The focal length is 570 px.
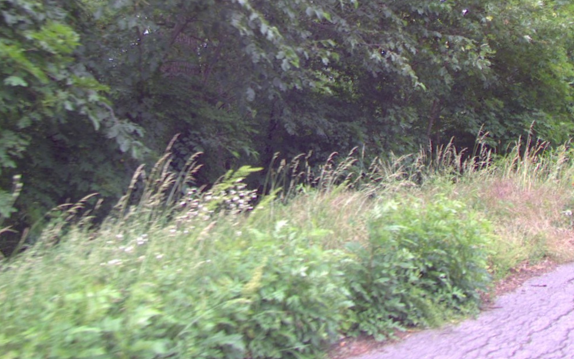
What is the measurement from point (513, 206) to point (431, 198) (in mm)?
1251

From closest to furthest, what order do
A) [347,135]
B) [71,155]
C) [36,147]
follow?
[36,147] < [71,155] < [347,135]

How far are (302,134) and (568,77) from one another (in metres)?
8.10

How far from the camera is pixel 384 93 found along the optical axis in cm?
1108

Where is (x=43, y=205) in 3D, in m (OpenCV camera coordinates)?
(-2.55, 0.26, 5.88)

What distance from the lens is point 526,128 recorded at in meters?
13.3

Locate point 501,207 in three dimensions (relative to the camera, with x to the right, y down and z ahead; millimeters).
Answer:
(2561, 296, 7226)

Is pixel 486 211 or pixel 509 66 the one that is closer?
pixel 486 211

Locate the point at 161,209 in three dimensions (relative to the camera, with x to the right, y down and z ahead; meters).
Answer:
(-2.03, 0.46, 9.18)

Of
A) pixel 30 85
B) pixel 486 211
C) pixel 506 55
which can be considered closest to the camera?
pixel 30 85

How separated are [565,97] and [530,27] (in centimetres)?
369

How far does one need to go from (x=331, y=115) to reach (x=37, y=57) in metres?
6.50

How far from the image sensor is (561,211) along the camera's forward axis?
744 cm

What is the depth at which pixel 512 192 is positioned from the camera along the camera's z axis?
771cm

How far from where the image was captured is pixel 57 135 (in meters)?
6.18

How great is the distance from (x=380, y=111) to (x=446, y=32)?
6.16ft

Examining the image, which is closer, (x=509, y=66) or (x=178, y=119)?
(x=178, y=119)

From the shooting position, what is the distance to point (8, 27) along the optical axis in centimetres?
481

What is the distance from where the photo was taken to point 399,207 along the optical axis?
23.7ft

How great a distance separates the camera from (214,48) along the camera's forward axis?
6.77m

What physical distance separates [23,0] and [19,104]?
0.99m

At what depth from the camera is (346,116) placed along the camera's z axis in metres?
11.3

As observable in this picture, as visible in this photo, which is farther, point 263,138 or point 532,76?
point 532,76
